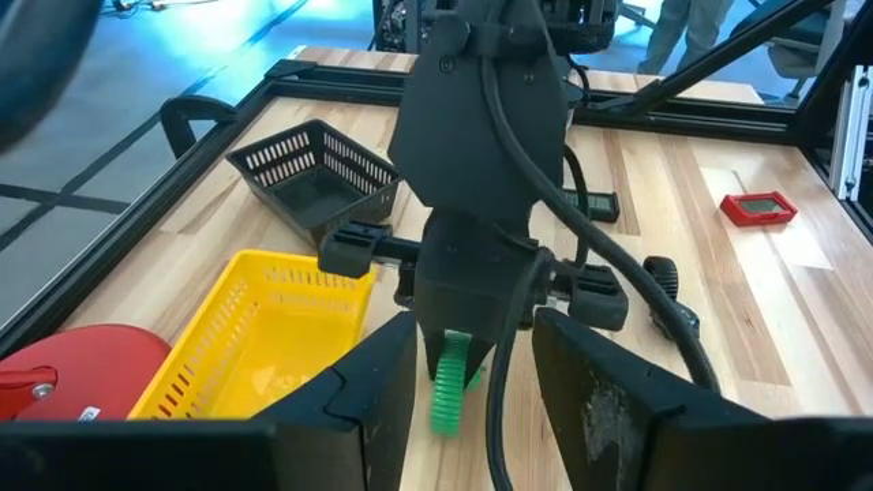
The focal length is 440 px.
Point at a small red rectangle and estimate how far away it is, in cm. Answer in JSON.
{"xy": [753, 210], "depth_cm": 45.5}
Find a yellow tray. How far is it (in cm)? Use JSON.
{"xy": [277, 321], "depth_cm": 36.3}
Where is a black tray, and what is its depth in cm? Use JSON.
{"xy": [322, 182], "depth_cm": 49.9}
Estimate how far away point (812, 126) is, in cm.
54.4
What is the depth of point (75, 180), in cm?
189.6
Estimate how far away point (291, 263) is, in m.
0.34
